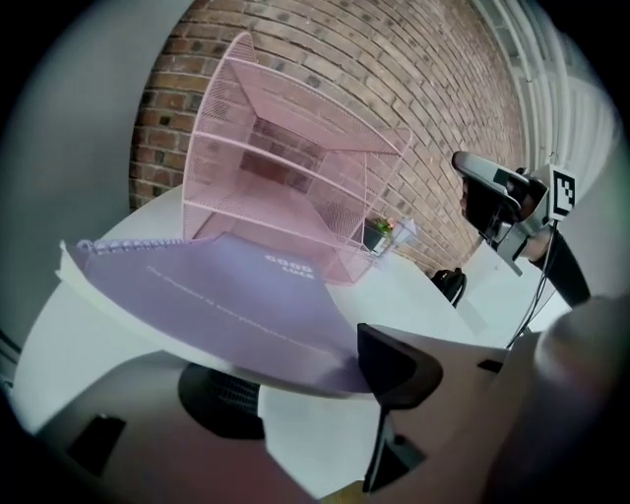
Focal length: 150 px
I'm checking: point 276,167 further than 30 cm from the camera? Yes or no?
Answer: yes
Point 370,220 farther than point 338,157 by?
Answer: 29.7 cm
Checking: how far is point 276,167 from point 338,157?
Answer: 19.5 cm
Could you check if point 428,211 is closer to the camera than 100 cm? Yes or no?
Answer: yes
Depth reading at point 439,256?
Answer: 95.2 cm
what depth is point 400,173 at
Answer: 50.1 cm
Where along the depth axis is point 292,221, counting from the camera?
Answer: 21.4 cm
